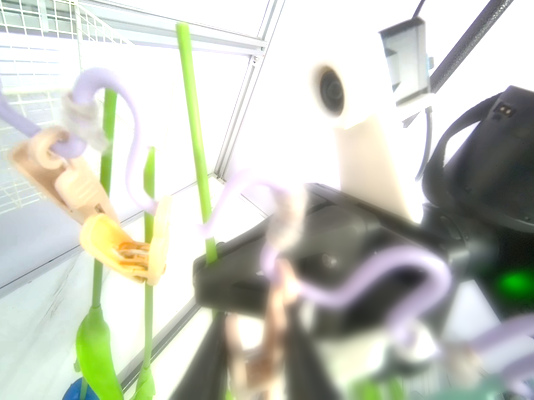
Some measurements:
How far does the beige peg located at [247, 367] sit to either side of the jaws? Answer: left: 4 mm
